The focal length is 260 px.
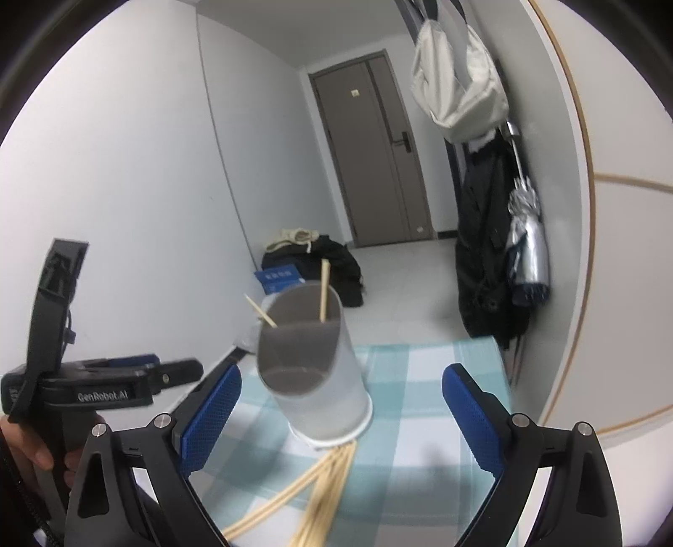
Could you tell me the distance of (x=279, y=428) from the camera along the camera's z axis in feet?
1.061

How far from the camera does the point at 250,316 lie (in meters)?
1.421

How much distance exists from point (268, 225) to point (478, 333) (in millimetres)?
1456

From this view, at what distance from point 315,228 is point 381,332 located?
4.212 ft

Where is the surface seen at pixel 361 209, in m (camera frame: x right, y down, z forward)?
(0.192, -0.852, 2.601)

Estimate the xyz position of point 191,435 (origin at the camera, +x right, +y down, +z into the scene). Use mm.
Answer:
(-47, 45, 62)

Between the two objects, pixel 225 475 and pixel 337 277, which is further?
pixel 337 277

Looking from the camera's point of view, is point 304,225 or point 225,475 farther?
point 304,225

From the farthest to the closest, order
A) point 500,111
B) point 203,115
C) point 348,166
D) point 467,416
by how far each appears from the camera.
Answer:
point 348,166 > point 203,115 > point 500,111 > point 467,416

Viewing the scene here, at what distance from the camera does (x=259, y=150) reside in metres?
1.536

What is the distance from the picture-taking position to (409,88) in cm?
180.1

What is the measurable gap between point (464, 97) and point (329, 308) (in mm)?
429

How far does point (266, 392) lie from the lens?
40.3 cm

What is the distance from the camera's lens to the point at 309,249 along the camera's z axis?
1422 millimetres

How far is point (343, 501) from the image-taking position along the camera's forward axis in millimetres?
205

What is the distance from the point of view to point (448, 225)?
2.348 meters

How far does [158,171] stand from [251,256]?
0.745 m

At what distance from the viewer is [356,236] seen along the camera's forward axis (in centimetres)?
277.0

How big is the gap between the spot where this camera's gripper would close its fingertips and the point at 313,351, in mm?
172

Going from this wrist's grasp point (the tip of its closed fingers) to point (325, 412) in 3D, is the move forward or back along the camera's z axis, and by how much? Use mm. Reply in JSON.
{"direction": "forward", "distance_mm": 125}

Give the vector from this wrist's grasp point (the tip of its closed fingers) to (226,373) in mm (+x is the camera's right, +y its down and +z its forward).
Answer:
(-48, -3, -36)

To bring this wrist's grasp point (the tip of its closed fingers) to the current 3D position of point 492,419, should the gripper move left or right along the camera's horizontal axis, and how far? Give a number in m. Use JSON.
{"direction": "right", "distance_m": 0.046}

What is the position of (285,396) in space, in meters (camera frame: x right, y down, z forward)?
(-0.058, 0.107, 0.244)

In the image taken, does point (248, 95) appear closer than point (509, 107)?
No

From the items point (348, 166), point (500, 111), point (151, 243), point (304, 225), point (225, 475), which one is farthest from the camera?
point (348, 166)

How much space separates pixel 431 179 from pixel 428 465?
2442mm

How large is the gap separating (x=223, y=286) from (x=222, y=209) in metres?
0.422
